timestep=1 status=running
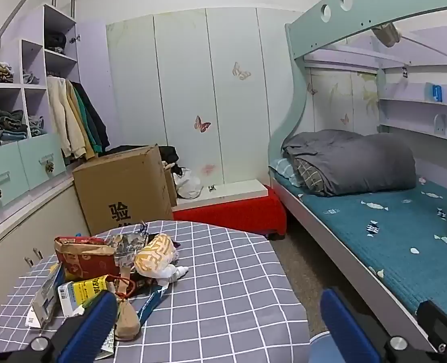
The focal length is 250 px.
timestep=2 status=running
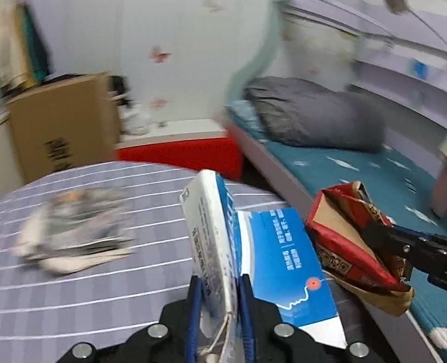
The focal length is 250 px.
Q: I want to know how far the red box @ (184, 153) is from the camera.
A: 150 cm.
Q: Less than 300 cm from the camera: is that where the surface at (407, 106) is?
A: Yep.
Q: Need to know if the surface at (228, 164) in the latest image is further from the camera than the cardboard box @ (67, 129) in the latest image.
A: Yep.
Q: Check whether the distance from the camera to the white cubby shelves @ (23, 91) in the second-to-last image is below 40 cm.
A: Nope.
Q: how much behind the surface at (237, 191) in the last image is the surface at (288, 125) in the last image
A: 90 cm.
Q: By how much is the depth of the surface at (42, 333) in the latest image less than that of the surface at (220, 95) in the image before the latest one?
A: 167 cm.
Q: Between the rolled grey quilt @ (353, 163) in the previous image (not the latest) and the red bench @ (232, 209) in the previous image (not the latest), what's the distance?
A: 85 cm.
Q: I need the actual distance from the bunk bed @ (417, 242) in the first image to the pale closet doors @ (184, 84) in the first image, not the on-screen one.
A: 176 cm.
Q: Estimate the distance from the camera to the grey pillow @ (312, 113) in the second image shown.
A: 130 cm.
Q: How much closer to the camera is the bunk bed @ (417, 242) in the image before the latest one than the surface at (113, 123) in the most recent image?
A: 39 cm.
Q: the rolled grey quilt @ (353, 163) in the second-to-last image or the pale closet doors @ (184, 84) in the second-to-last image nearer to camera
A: The rolled grey quilt.
